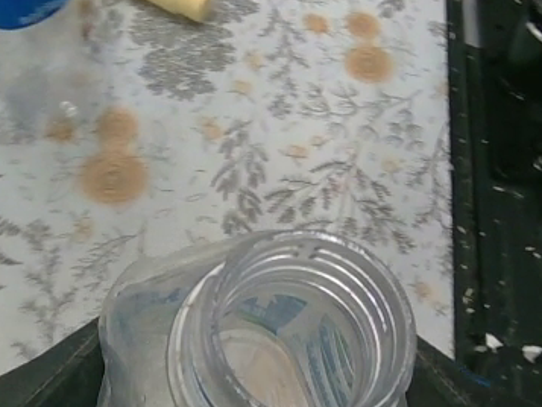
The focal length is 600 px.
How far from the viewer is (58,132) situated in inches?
16.40

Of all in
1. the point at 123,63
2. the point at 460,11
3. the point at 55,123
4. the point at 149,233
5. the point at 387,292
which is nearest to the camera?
the point at 387,292

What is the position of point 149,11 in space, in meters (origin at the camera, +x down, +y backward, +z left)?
(-0.151, -0.484, 0.096)

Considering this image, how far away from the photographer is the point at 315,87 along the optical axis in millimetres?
465

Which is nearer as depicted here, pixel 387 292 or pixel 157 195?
pixel 387 292

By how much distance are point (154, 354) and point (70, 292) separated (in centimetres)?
26.5

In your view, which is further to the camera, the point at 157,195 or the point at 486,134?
the point at 486,134

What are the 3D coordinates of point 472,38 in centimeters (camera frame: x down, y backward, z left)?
(-13.7, -51.4, -16.9)

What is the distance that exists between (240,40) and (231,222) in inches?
6.42

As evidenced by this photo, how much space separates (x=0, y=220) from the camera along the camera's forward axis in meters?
0.38

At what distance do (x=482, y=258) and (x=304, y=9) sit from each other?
248mm

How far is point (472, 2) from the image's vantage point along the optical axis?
53.6 cm

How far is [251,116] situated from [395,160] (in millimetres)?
110

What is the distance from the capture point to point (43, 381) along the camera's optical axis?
9.6 cm

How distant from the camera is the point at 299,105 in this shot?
1.491 ft

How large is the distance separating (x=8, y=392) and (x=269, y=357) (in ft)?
0.17

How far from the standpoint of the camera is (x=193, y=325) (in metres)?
0.11

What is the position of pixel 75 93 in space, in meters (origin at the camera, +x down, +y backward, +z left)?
(-0.078, -0.429, 0.139)

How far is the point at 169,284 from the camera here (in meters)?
0.12

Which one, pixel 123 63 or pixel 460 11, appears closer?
pixel 123 63

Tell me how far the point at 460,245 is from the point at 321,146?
4.74 inches

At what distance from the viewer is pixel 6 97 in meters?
0.40

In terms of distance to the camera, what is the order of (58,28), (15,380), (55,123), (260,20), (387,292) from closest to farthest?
(15,380)
(387,292)
(58,28)
(55,123)
(260,20)
